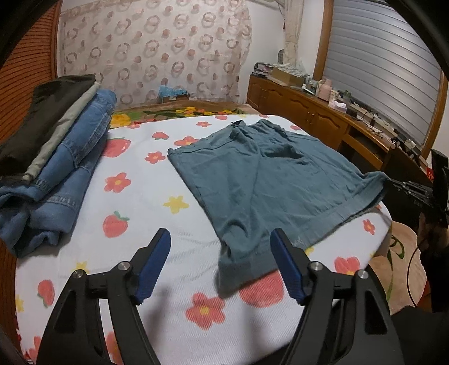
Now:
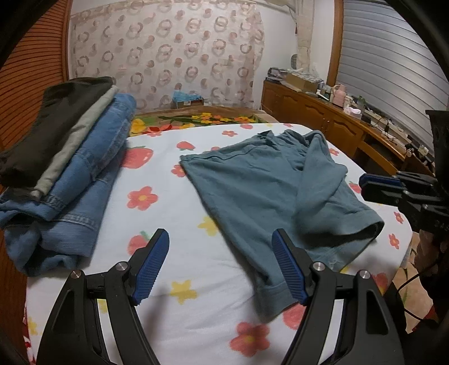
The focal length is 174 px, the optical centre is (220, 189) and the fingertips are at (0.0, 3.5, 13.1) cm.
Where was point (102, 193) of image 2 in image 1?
[83, 178]
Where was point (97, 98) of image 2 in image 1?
[80, 94]
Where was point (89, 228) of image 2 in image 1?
[70, 208]
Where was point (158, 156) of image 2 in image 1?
[135, 146]
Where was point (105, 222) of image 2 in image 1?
[85, 203]
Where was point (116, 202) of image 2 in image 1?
[94, 185]
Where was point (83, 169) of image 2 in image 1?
[67, 157]
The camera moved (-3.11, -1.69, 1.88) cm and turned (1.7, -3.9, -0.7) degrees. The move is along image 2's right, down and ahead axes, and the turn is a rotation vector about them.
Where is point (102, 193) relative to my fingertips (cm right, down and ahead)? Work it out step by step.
Match in image 1: (83, 178)
Lens distortion: too large to triangulate
Estimated depth ≈ 18.3 cm
Right of the camera ≈ -14.9 cm
Down from the camera ≈ 0.5 cm
From the fingertips = (right, down, depth) − fingertips = (-14.9, 0.5, 18.3) − (0.0, 3.5, 13.1) = (-14.9, -3.0, 5.2) cm
Between the fingers? no
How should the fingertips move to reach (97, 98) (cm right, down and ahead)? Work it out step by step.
Match in image 1: (80, 94)
Lens distortion: too large to triangulate
Estimated depth ≈ 18.0 cm
Right of the camera ≈ -18.0 cm
Down from the camera ≈ -13.3 cm
From the fingertips = (right, down, depth) − fingertips = (-18.0, -13.3, 18.0) − (0.0, 3.5, 13.1) = (-18.0, -16.8, 4.9) cm
Between the fingers? no
